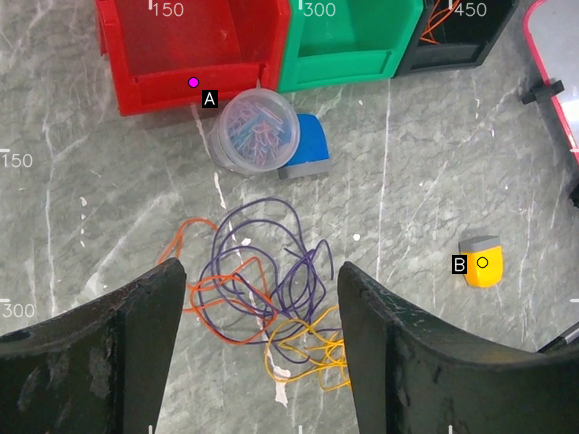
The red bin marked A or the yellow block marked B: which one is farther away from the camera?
the yellow block

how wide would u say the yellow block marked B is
1.8 inches

